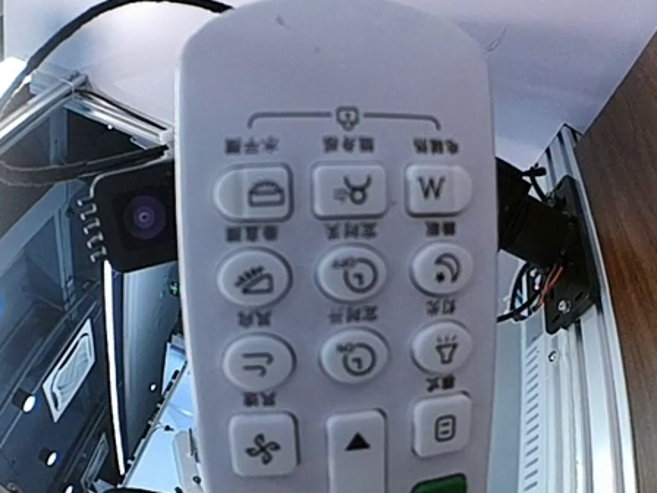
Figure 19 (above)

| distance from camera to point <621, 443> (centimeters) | 27.9 |
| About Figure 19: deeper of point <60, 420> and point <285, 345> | point <60, 420> |
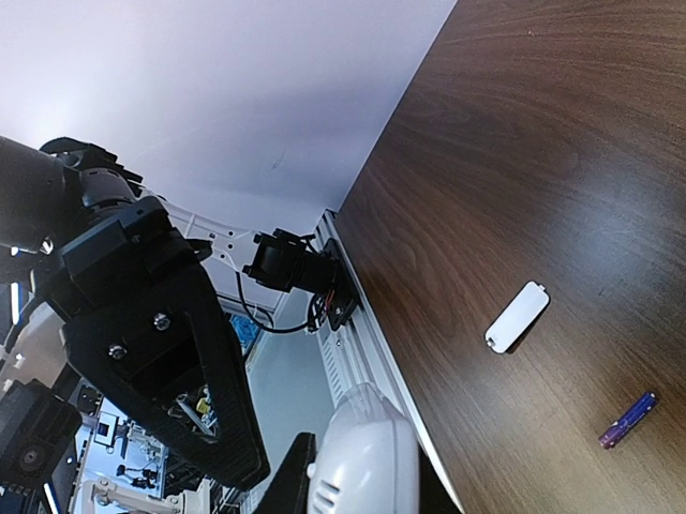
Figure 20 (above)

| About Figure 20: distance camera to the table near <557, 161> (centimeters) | 27.5 |
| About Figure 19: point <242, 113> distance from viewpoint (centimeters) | 6.2 |
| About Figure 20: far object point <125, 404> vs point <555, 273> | point <555, 273> |
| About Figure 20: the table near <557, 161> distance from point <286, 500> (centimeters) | 31.8 |
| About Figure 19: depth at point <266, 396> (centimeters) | 6.4 |
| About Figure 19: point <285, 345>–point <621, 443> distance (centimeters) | 32.0 |
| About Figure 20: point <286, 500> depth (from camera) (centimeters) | 6.1 |
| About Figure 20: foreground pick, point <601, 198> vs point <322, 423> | point <601, 198> |
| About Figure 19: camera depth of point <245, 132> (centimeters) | 6.2 |
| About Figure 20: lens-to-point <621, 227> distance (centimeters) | 20.5 |
